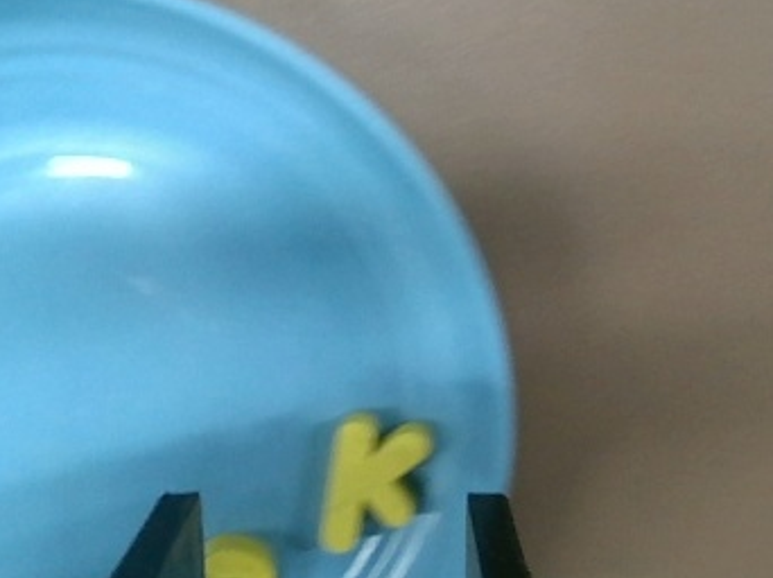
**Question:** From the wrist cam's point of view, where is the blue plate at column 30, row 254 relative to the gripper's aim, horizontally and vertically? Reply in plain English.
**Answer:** 2.8 in to the left and 1.9 in up in the end effector's frame.

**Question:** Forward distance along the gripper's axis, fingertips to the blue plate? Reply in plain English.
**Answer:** 1.6 in.

